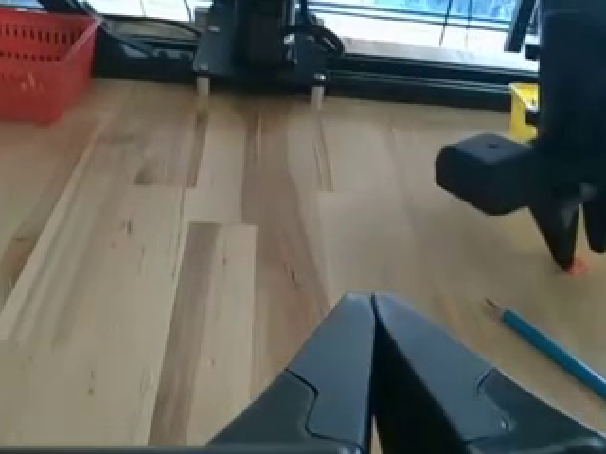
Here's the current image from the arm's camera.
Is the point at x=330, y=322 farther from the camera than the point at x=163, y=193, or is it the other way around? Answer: point at x=163, y=193
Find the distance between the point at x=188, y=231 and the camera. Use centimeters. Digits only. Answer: 39.4
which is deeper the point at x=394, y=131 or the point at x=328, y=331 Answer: point at x=394, y=131
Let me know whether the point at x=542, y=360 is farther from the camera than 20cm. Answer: yes
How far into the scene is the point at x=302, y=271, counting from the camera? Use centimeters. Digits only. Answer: 37.5
